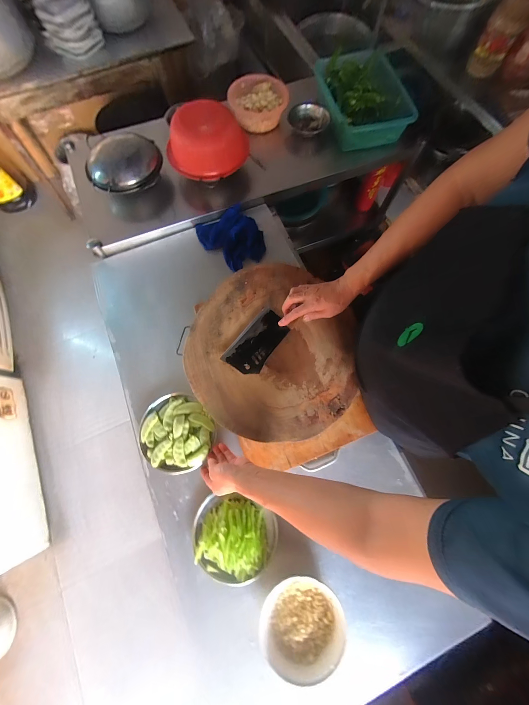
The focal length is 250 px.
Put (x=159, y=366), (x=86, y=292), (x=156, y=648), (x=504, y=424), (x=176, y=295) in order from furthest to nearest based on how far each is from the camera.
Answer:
(x=86, y=292) → (x=156, y=648) → (x=176, y=295) → (x=159, y=366) → (x=504, y=424)

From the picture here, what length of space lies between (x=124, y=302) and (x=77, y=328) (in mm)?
1006

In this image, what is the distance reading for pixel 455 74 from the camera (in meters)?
0.72

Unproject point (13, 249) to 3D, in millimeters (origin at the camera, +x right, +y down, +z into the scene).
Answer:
(-1429, -586, 1452)

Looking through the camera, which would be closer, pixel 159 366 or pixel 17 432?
pixel 159 366

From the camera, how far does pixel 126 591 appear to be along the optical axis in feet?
3.52

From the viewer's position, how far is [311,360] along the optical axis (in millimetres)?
592

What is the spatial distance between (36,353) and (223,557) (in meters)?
1.50

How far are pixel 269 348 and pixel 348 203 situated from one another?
3.564 feet

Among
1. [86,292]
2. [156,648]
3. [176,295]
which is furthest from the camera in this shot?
[86,292]

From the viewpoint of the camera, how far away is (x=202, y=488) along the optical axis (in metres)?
0.61

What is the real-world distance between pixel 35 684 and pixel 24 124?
2.54 metres

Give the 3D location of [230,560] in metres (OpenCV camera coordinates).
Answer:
(-0.070, 0.427, 0.522)

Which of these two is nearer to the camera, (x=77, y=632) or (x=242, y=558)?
(x=242, y=558)

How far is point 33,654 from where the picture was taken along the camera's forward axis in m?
1.03

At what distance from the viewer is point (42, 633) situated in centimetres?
105.5

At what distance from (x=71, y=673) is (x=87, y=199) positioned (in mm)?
1850

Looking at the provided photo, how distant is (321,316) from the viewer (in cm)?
58.5

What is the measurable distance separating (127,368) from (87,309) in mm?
1125

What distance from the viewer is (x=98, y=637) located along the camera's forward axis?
1024 millimetres

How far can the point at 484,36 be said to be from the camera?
63.9 cm

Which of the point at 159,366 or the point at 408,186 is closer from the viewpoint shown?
the point at 159,366

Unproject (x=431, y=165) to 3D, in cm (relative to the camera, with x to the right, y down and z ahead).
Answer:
(61.3, -68.7, 93.4)
